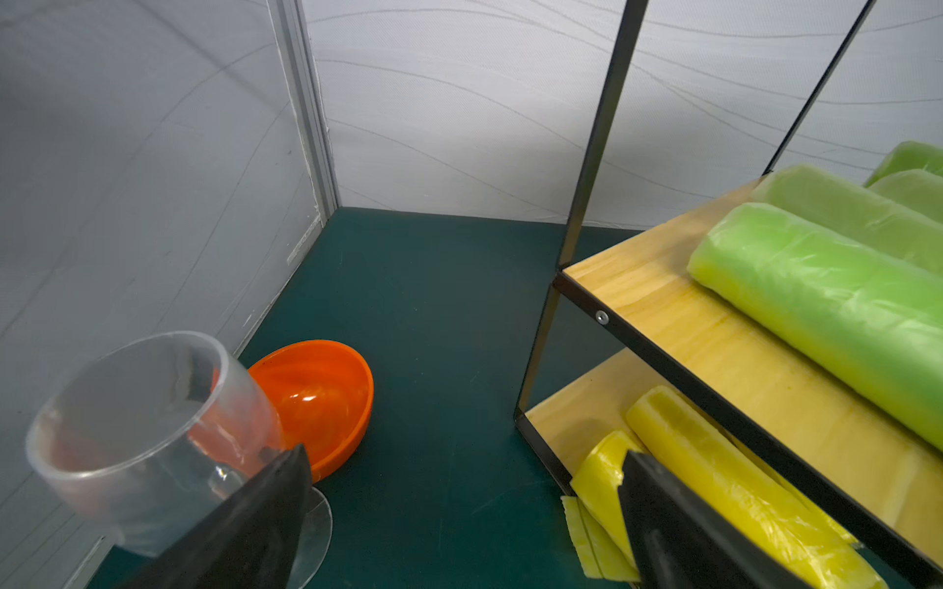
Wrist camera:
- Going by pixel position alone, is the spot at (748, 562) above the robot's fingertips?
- No.
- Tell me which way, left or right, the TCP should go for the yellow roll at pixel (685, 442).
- Right.
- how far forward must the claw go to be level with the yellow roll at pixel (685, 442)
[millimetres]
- 102 mm.
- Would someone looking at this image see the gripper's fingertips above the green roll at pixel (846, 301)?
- No.
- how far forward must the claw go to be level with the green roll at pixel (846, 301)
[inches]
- 2.0 in.
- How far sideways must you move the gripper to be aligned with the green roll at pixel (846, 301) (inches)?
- Right: 5.9 in.
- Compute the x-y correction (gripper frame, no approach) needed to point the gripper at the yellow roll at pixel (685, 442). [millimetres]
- Right: 159 mm; down: 116 mm.
